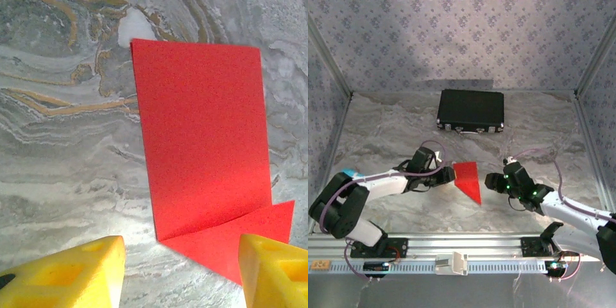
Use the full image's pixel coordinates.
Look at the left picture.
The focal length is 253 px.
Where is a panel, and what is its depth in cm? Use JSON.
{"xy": [203, 147], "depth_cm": 14.4}
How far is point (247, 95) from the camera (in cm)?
16.5
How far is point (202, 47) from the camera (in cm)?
13.8
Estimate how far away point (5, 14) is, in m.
0.083
